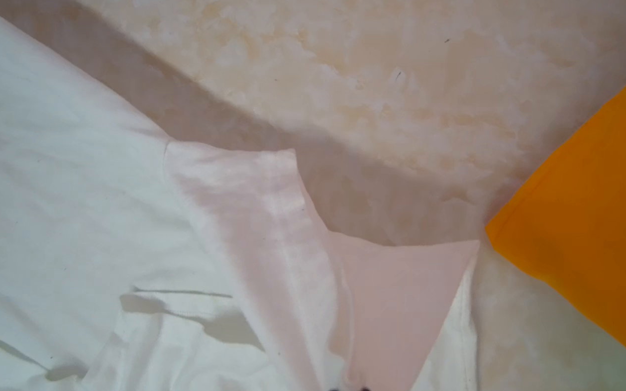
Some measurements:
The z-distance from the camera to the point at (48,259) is 0.292m.
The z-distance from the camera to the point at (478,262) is 0.240m.
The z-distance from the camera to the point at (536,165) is 0.244m.
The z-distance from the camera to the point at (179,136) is 0.290m.
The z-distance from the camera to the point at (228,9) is 0.301m.
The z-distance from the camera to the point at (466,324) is 0.234m.
